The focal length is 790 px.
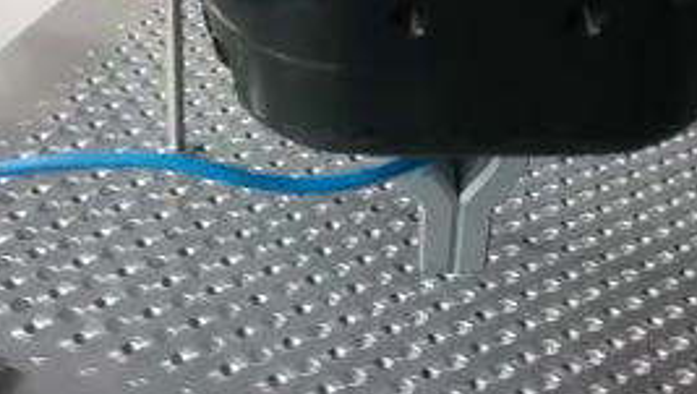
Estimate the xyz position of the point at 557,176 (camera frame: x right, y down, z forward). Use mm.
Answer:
(120, -12, 452)

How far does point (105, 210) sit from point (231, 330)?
0.097 metres

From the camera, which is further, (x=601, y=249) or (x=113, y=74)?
(x=113, y=74)

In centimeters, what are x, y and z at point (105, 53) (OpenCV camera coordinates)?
(-14.9, -8.8, 50.0)

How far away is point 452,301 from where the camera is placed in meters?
0.365

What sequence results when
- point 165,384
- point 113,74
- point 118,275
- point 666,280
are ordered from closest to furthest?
point 165,384, point 118,275, point 666,280, point 113,74

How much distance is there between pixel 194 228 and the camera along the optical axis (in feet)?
1.263

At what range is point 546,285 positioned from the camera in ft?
1.258

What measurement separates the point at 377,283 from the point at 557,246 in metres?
0.099

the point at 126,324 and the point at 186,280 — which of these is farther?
the point at 186,280

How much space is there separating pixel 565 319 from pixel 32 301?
0.234m

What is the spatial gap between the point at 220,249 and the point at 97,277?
55 mm

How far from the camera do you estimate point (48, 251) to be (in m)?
0.363

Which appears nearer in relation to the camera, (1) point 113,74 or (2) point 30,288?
(2) point 30,288

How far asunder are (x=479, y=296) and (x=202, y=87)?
220 millimetres

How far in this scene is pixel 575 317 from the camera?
365 millimetres

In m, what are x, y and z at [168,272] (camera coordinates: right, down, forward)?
(-0.081, 0.034, 0.360)

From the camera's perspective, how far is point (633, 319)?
1.205 feet

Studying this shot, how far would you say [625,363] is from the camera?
346 mm

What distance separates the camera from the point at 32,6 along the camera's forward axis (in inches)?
61.58

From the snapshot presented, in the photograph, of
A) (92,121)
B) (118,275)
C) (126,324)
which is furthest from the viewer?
(92,121)

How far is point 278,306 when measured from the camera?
35.1 cm

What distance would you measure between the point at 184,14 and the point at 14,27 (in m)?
1.199
